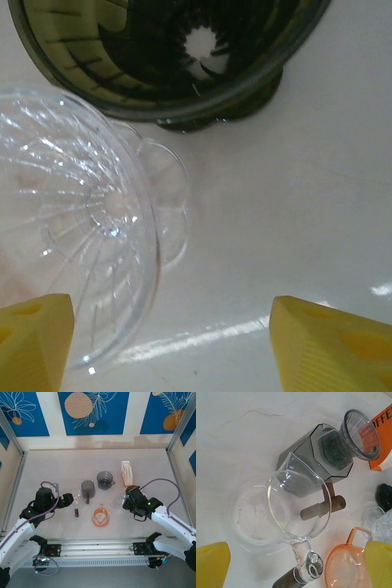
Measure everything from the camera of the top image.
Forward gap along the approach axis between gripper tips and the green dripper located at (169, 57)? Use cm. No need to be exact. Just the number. 10
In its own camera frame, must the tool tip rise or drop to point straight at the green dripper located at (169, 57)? up
